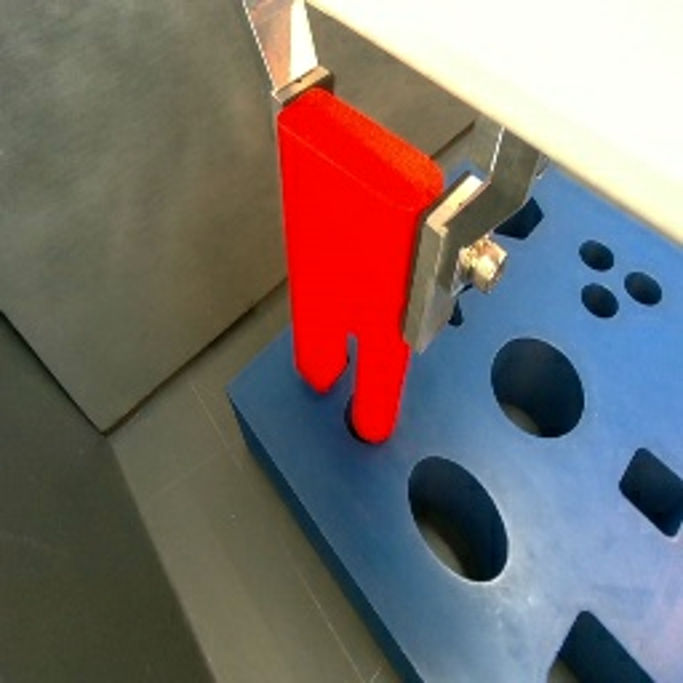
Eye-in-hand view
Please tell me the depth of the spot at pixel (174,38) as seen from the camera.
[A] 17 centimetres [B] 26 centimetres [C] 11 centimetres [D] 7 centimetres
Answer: B
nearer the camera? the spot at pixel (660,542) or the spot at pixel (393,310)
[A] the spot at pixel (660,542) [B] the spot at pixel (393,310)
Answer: B
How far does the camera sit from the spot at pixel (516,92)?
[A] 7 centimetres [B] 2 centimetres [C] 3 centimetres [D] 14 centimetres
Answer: A
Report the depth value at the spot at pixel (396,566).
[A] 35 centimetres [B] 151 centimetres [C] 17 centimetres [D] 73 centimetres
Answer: C
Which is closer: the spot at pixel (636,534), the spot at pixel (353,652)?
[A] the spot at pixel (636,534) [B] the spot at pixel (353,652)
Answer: A
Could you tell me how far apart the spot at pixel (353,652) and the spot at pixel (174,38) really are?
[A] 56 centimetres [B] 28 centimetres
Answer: B
